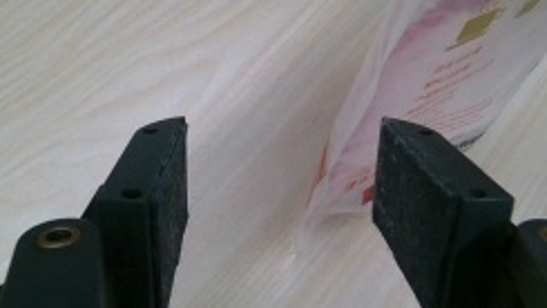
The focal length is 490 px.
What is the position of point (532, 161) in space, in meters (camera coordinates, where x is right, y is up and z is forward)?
(0.123, -0.004, 0.236)

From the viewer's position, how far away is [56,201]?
0.652 feet

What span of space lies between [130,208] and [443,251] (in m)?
0.052

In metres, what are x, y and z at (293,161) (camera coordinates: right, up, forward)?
(0.009, -0.004, 0.221)

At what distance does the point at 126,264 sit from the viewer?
8.0 centimetres

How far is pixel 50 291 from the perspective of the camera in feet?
0.201

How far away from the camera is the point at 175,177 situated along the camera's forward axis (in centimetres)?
9.8

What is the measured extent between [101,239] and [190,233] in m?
0.123

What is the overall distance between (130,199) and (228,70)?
0.172 metres

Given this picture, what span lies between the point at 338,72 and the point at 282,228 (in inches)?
3.55

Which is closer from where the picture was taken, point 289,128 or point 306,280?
point 306,280

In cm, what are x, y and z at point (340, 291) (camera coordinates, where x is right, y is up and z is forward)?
(2.7, -5.5, 19.5)

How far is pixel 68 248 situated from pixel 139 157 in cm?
2.6

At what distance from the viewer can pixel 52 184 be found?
202 mm

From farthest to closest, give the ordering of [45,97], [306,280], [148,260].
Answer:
[45,97]
[306,280]
[148,260]

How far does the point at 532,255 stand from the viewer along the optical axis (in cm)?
7.1

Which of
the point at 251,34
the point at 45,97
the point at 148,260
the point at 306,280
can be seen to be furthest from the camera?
the point at 251,34

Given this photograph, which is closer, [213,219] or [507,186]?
[213,219]

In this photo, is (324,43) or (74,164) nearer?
(74,164)

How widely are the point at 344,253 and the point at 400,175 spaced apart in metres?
0.112

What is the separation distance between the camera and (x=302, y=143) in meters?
0.226

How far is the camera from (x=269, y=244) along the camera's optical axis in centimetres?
20.1

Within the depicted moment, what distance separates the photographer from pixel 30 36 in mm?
238
